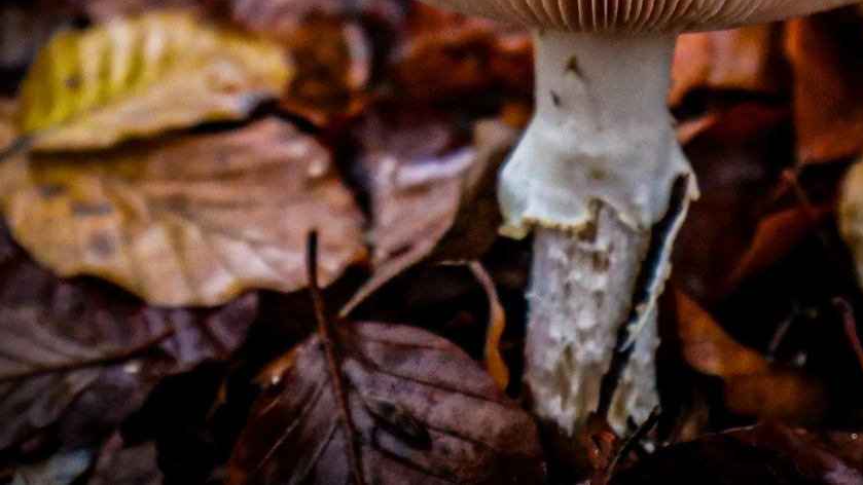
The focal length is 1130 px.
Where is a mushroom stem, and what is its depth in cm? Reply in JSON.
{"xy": [598, 223], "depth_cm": 21.3}
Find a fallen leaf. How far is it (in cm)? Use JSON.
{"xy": [379, 415], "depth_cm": 20.4}
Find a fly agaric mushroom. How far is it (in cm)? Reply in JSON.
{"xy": [601, 50], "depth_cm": 20.3}
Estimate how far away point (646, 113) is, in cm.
21.0
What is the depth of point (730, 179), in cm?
26.9
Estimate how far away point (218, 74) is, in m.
0.314
